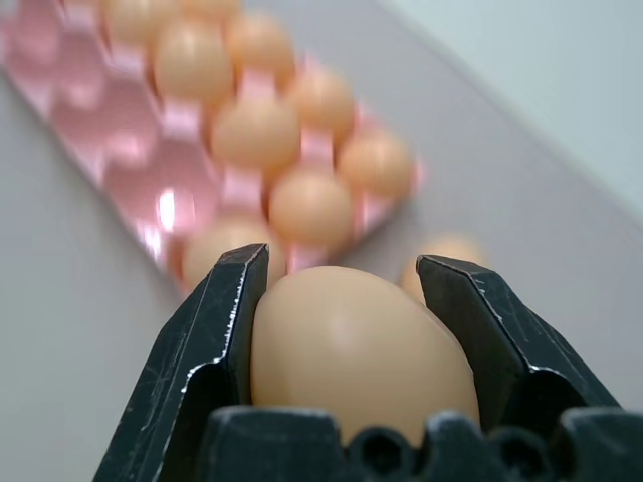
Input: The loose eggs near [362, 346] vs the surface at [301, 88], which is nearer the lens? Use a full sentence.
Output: Of the loose eggs near [362, 346] and the surface at [301, 88], the shallower in depth is the loose eggs near [362, 346].
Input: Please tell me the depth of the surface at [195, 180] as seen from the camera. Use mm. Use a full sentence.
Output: The z-distance from the camera to the surface at [195, 180] is 173 mm.
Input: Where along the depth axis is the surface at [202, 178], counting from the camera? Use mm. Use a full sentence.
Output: The camera sees the surface at [202, 178] at a depth of 174 mm.
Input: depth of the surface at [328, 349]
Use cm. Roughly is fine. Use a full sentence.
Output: In this image, the depth of the surface at [328, 349] is roughly 7 cm.
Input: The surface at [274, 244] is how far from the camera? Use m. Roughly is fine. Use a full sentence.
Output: The estimated depth of the surface at [274, 244] from the camera is 0.16 m.
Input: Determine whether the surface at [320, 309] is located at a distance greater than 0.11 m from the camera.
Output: No.
